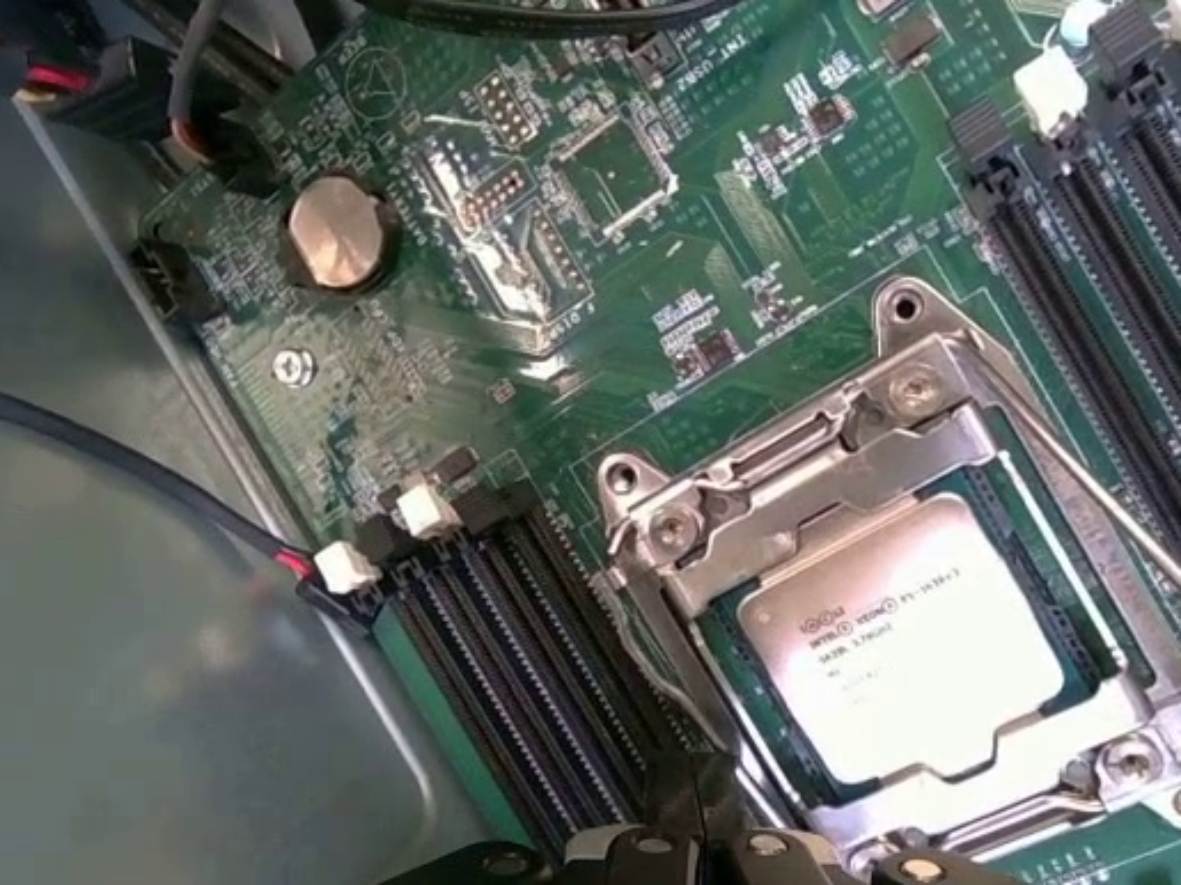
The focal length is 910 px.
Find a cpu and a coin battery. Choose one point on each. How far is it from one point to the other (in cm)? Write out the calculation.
Cpu: pixel (920, 638), depth: about 14.8 cm
Coin battery: pixel (335, 232), depth: about 16.6 cm
Offset in the image plane: about 12.5 cm
Depth offset = 16.6 - 14.8 = 1.8 cm
Straight-line distance = sqrt(offset in the image plane^2 + depth offset^2) = sqrt(12.5^2 + 1.8^2) = 12.6 cm
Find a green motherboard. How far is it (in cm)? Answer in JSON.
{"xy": [645, 292], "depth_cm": 15.8}
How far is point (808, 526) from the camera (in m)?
0.152
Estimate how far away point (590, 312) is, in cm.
16.1
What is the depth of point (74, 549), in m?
0.139
